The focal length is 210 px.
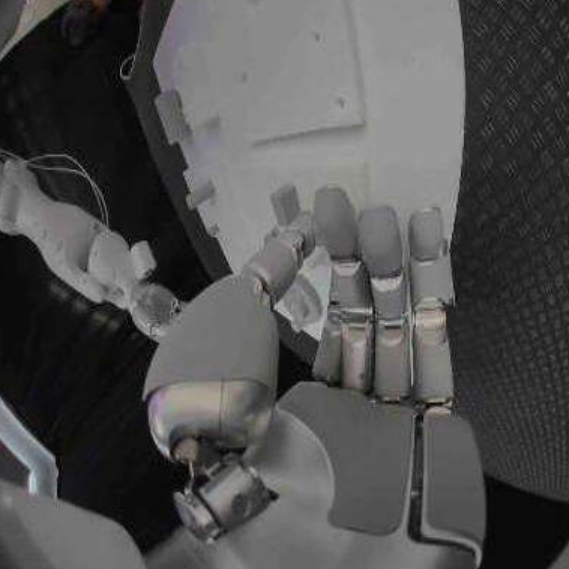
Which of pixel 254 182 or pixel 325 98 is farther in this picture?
pixel 254 182

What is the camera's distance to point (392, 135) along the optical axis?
0.083 meters

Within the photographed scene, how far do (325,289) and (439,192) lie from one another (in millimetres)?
134

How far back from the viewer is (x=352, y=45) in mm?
66

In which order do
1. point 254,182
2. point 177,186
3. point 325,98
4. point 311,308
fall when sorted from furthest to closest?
point 177,186 > point 311,308 > point 254,182 > point 325,98

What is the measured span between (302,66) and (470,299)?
6.04 inches

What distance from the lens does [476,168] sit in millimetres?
63

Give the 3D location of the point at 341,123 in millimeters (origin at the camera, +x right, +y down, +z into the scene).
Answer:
(29, -68, 92)

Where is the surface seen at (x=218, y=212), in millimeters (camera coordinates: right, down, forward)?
(-95, -80, 276)

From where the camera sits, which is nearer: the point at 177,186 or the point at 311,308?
the point at 311,308

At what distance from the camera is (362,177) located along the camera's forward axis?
0.103 metres

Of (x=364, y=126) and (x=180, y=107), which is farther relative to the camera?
(x=180, y=107)

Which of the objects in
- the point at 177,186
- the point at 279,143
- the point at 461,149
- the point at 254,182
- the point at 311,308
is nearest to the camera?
the point at 461,149

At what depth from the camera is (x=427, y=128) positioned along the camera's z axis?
6.9cm

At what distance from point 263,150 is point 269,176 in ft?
0.066

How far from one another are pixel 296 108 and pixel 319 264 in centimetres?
11.3

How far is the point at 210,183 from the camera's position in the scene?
0.774ft

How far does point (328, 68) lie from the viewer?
7.9 cm

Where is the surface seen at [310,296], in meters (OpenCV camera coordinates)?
(0.027, 0.010, 0.214)

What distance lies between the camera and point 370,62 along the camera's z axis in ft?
0.228

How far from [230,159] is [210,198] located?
79 mm

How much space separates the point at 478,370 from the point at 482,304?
0.060 metres

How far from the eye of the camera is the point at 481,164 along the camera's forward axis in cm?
6.0
